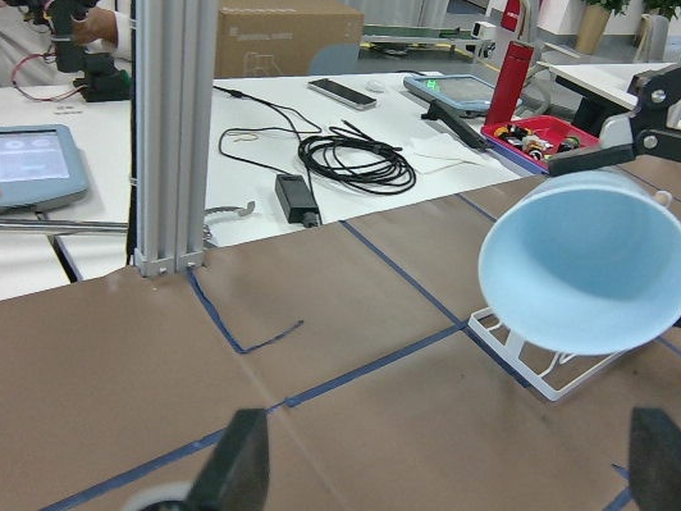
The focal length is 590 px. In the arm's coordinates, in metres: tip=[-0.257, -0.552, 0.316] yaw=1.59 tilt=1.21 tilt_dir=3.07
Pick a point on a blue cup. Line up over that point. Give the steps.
Blue cup: at (589, 267)
Where the gripper would land: below the picture
Offset right in the picture ≈ 0.093 m
Offset up in the picture ≈ 0.151 m
Picture right, in the arm's axes = (cos(yaw), sin(yaw)) = (cos(1.59), sin(1.59)) = (-0.019, 1.000)
Picture up, in the arm's axes = (-sin(yaw), cos(yaw)) = (-1.000, -0.019)
Move = offset right × picture right + offset up × picture up = 0.093 × (-0.019, 1.000) + 0.151 × (-1.000, -0.019) = (-0.153, 0.090) m
Goal = tip + move = (-0.257, -0.552) + (-0.153, 0.090) = (-0.410, -0.462) m
Length of the move = √((-0.153)² + 0.090²) = 0.178 m
Lined up already (within 0.02 m)? 0.178 ≥ 0.02, so no
